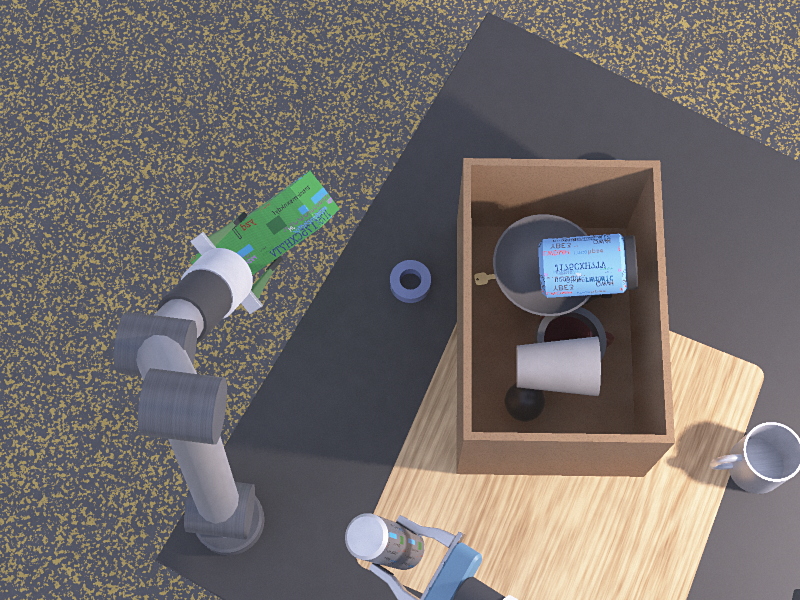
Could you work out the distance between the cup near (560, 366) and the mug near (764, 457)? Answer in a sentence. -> The distance is about 0.37 m.
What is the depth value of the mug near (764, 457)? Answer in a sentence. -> The camera is 1.82 m from the mug near (764, 457).
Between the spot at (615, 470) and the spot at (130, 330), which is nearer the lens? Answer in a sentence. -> That's the spot at (130, 330).
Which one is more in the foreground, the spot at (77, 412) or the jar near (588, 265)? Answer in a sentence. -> Pretty sure it's the jar near (588, 265).
